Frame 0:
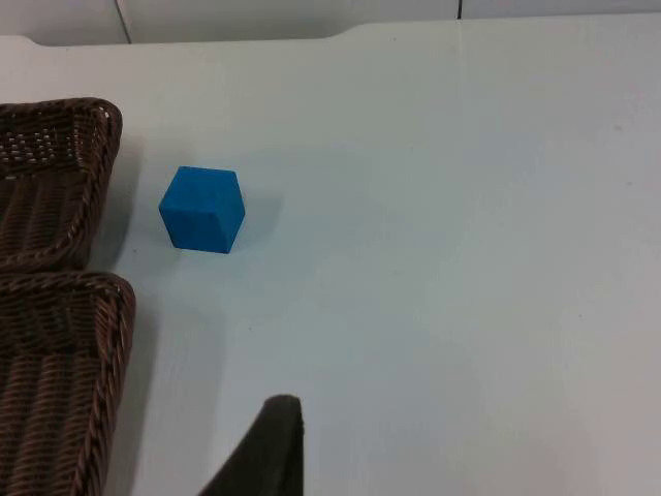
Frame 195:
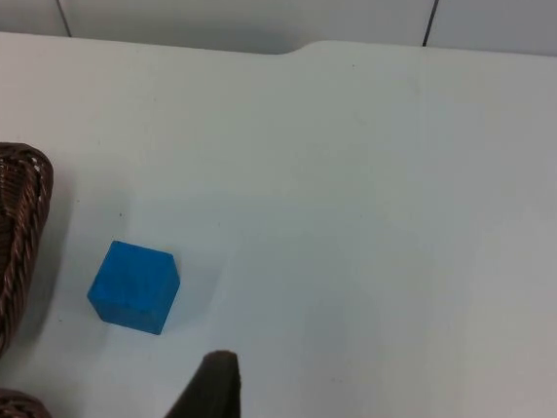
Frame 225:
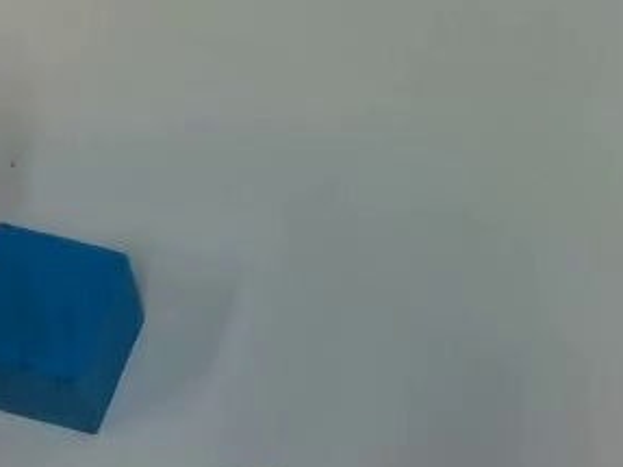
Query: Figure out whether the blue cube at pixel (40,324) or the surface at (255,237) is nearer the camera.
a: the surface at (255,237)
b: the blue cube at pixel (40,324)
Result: b
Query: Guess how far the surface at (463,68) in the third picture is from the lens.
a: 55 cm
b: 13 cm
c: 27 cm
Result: a
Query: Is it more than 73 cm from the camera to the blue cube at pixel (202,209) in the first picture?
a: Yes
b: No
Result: b
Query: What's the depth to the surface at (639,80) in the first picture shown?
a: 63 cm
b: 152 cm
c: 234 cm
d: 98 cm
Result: a
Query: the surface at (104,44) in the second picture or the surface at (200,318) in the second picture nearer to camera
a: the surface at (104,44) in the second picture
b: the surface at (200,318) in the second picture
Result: b
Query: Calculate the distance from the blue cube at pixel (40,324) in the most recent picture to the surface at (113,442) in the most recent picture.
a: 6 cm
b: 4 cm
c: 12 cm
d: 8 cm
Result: a
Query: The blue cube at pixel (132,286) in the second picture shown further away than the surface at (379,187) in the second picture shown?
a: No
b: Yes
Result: a
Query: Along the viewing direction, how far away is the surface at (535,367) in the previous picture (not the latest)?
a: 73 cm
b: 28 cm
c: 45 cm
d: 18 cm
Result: c
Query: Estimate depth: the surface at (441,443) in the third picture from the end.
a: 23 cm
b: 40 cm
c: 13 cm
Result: b
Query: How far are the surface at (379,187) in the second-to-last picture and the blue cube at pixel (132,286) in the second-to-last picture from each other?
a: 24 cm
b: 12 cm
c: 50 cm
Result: a
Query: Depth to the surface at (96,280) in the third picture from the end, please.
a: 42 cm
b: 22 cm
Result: a
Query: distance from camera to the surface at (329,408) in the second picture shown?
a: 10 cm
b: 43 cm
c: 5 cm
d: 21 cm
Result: b
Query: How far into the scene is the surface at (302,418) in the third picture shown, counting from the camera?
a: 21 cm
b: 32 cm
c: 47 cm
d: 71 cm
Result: c
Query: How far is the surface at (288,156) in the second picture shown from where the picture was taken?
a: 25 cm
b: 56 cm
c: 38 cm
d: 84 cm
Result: b
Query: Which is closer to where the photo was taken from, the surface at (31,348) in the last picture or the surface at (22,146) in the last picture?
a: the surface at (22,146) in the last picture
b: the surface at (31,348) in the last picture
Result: b
